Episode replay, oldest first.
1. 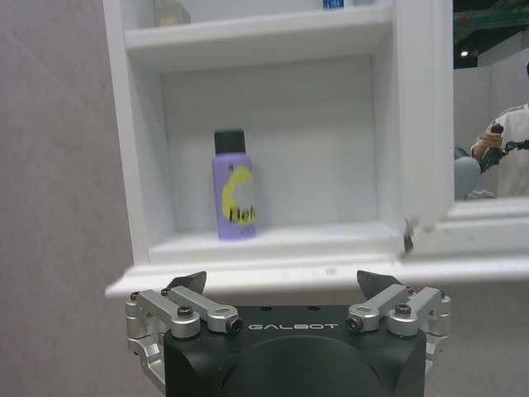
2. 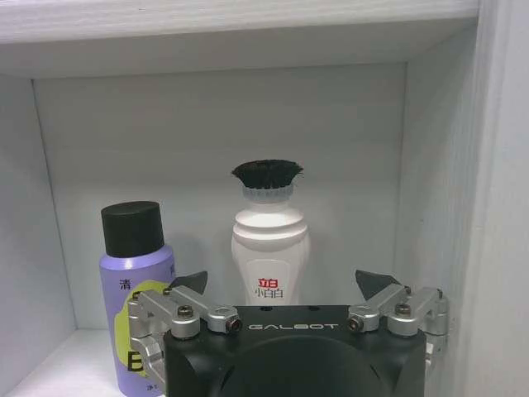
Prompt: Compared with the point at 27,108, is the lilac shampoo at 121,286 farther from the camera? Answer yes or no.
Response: No

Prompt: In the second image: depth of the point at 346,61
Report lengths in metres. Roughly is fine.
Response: 0.20

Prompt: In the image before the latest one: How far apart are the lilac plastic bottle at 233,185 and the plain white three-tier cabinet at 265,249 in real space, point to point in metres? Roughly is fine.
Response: 0.08

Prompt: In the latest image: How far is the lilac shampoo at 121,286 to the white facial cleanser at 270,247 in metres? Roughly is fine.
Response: 0.10

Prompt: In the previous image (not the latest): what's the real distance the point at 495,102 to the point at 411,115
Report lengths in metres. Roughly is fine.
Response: 0.12

